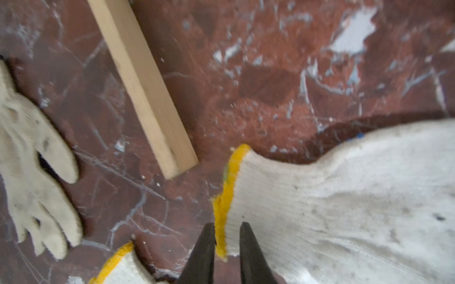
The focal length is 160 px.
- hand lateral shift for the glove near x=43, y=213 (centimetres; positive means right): -20.4
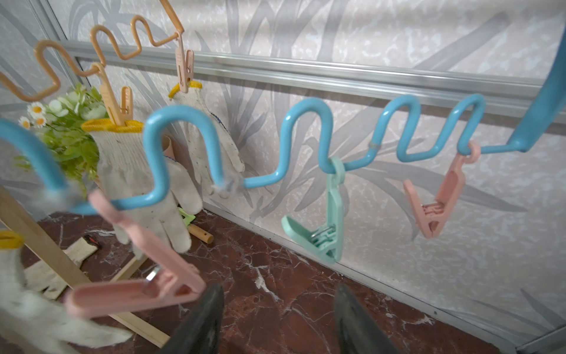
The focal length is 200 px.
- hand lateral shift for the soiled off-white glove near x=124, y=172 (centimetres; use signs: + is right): -19.8
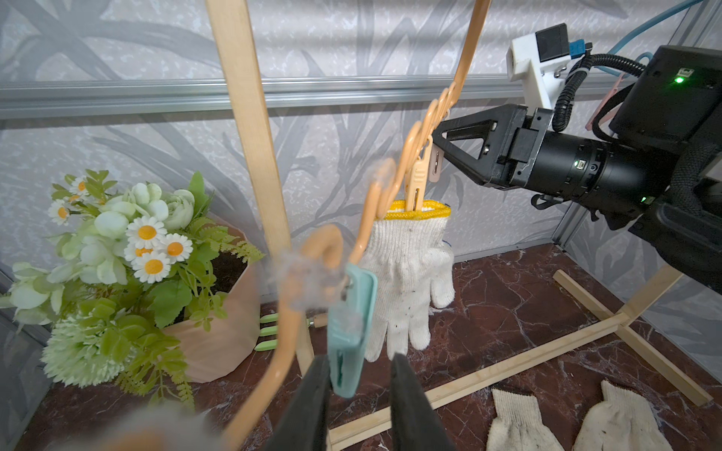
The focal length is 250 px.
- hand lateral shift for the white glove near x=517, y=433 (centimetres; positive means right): 23.4
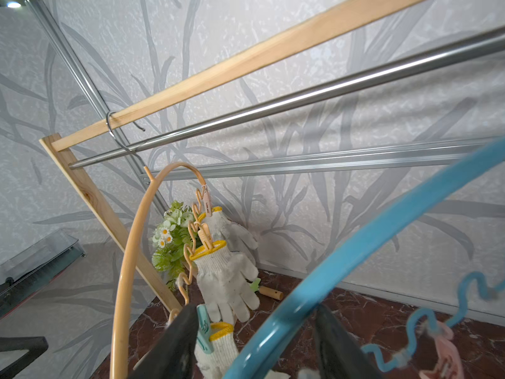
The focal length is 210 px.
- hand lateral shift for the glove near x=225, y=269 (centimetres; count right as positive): -5.2
